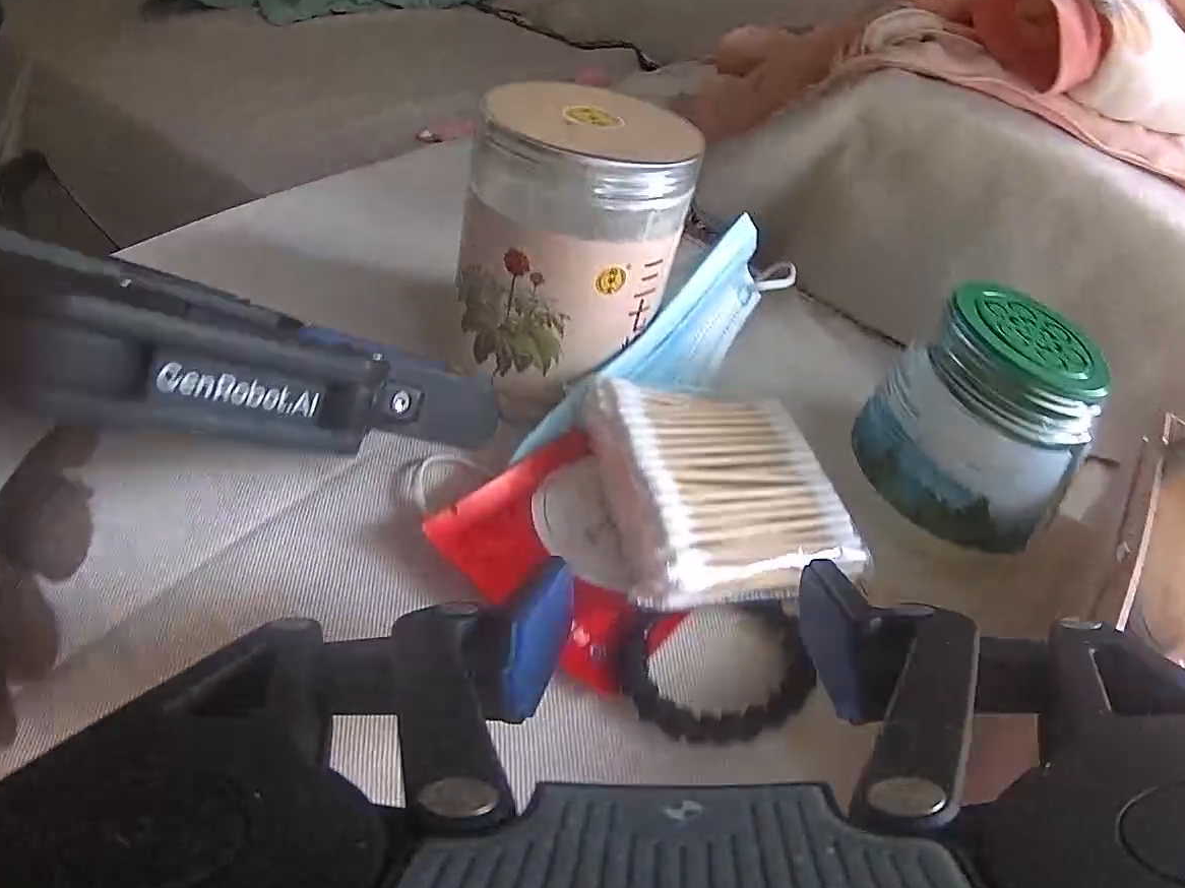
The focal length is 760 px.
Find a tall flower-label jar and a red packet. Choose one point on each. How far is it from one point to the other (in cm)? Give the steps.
Tall flower-label jar: pixel (572, 240), depth ≈ 21.6 cm
Red packet: pixel (496, 524), depth ≈ 20.7 cm
Offset in the image plane ≈ 8.4 cm
Depth offset = 21.6 − 20.7 = 0.9 cm
Distance = √(offset in the image plane² + depth offset²) = √(8.4² + 0.9²) = 8.4 cm
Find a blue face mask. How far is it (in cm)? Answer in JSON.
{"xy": [694, 321], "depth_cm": 27.8}
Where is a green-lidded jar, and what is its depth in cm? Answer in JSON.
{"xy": [979, 413], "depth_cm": 23.0}
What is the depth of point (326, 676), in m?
0.08
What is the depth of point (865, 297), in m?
0.35
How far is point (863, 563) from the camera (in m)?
0.22
